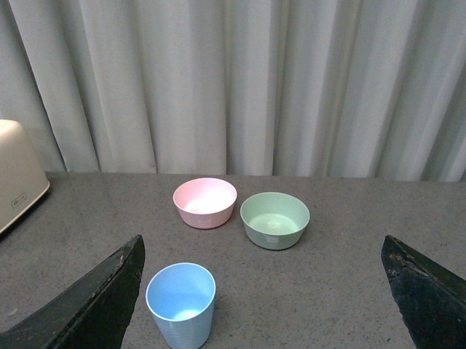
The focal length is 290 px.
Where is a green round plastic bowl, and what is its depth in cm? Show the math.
Location: (275, 217)
Opposite edges: (243, 221), (309, 221)
Apparent span = 309 - 243 = 66 px
True span ~ 11.4 cm
Distance from the camera = focal length * true span / apparent span = 290 * 11.4 / 66 = 50.1 cm
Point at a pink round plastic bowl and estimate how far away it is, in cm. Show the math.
Location: (204, 200)
Opposite edges: (174, 203), (234, 203)
Apparent span = 234 - 174 = 60 px
True span ~ 11.3 cm
Distance from the camera = focal length * true span / apparent span = 290 * 11.3 / 60 = 54.6 cm
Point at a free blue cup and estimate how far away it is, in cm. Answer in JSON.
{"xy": [180, 292], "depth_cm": 37.1}
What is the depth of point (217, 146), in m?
0.677
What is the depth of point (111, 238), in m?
0.515
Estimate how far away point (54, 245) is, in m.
0.501
